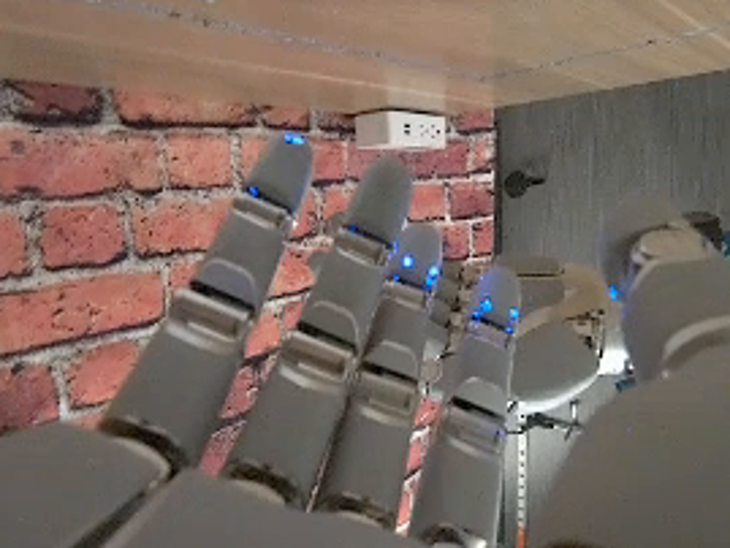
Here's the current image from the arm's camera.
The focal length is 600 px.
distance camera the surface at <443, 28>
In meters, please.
Depth: 0.535 m.
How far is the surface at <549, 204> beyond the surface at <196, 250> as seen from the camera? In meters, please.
Looks like 1.530 m.
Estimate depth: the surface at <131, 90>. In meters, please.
The camera is 0.715 m from the surface at <131, 90>.
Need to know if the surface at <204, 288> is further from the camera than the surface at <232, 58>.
no
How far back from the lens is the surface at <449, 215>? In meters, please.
I'd say 1.125 m.
